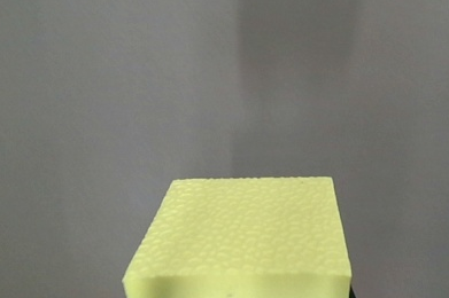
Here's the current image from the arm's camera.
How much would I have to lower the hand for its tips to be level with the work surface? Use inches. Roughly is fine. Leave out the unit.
5
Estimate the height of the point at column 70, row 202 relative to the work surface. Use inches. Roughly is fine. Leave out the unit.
0
